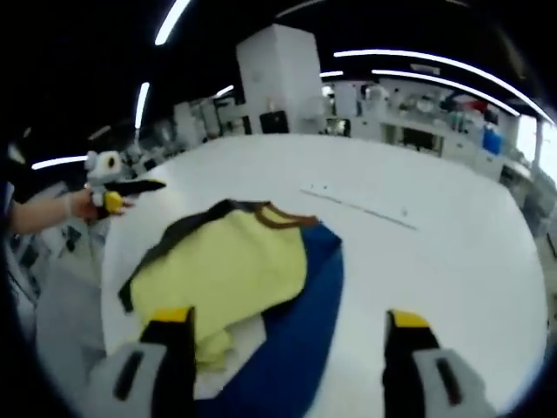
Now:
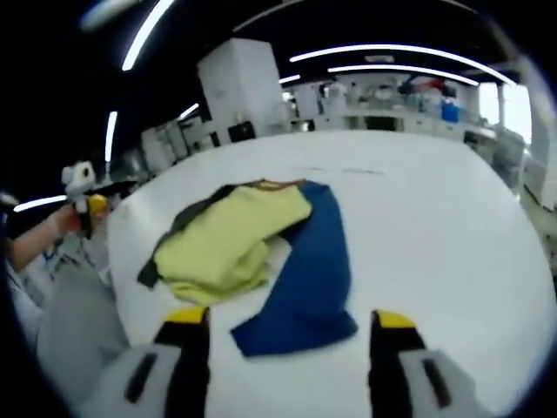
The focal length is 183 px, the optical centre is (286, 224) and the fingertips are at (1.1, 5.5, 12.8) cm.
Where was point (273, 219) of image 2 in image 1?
[260, 280]
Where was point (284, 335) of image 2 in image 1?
out of view
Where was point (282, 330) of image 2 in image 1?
out of view
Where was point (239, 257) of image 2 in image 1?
[203, 336]
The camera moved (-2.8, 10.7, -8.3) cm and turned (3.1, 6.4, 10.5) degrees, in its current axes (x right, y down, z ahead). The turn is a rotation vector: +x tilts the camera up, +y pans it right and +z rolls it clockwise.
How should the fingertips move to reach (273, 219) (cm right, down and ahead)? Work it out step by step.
Match in image 1: (260, 280)
Lens distortion: small
Corrected for the turn = (260, 280) rotated by (-3.1, -6.4, -10.5) degrees = (250, 298)
Parallax in y = 298 - 219 = 79 px
Pixels from centre = 298 - 224 = 74 px
Depth = (focal length * move down - pixels from centre * move ahead) / parallax = (183 * 10.7 - 74 * (-8.3)) / 79 = (1958.1 - (-614.2)) / 79 = 2572.3 / 79 = 32.6 cm
Right of the camera: about -2.2 cm
Down from the camera: about -1.0 cm
Offset = (right, down, depth) - fingertips = (-2.2, -1.0, 32.6) - (1.1, 5.5, 12.8) = (-3.3, -6.5, 19.8) cm
Between the fingers? no
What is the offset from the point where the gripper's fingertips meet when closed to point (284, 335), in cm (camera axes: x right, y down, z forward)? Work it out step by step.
Match in image 1: out of view, so can't triangulate
Estimated depth: about 14.6 cm
Right of the camera: about -0.2 cm
Down from the camera: about 10.2 cm
Offset = (right, down, depth) - fingertips = (-0.2, 10.2, 14.6) - (1.1, 5.5, 12.8) = (-1.3, 4.7, 1.8) cm
Between the fingers? no
